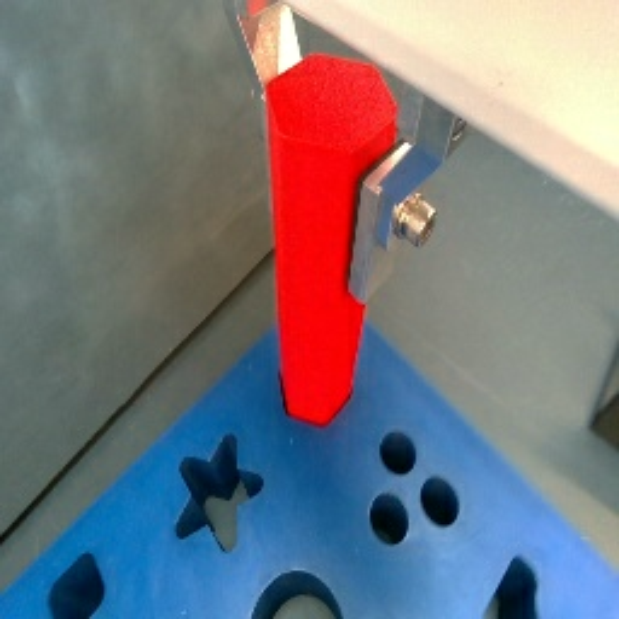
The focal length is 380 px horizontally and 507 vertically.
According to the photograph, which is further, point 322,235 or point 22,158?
point 22,158

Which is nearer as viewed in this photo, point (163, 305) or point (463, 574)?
point (463, 574)

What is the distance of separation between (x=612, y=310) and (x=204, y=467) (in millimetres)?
316

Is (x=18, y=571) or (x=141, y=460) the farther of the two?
(x=18, y=571)

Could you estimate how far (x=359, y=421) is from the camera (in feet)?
0.671

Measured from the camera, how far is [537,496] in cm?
18.0

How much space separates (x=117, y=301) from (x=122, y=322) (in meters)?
0.012

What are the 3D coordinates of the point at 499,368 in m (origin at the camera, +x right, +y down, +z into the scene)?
(0.144, 0.031, 0.275)

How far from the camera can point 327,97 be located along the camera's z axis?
118mm

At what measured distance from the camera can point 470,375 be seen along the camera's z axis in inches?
10.78

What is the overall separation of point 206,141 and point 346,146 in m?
0.227

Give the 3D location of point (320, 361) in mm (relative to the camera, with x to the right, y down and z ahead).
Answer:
(8, 17, 170)

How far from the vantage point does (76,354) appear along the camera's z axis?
0.834 ft

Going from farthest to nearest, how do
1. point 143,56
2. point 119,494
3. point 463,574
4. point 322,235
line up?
point 143,56 → point 119,494 → point 463,574 → point 322,235

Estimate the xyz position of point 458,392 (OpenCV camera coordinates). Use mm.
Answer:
(111, 43, 268)

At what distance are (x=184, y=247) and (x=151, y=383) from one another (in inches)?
3.23

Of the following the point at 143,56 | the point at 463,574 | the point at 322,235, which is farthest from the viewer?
the point at 143,56

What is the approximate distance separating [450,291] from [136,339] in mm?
248

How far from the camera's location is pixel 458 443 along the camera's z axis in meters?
0.196

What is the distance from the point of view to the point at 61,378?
250 mm

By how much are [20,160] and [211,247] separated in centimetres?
13.1

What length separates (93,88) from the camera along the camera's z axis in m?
0.263

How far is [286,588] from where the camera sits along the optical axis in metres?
0.184
